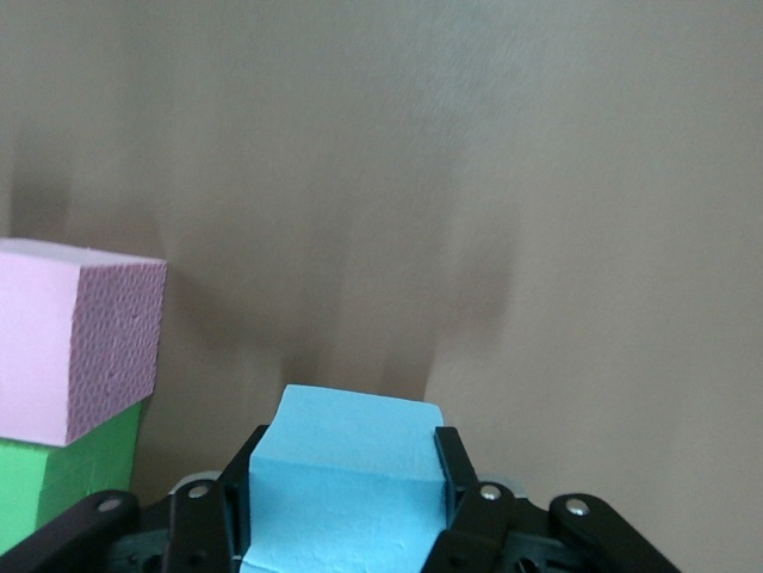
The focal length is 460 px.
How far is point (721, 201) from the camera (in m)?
0.20
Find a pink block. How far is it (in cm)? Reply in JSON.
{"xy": [80, 309], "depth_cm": 14.8}
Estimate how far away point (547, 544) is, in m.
0.10
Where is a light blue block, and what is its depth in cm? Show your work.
Position in the image: (348, 482)
Opposite edges: (249, 479), (444, 479)
Size in pixels = 444 − 249 = 195 px
Real size ≈ 5.2 cm
Depth = focal length × real size / size in pixels = 460 × 5.2 / 195 = 12.3 cm
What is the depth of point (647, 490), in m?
0.21
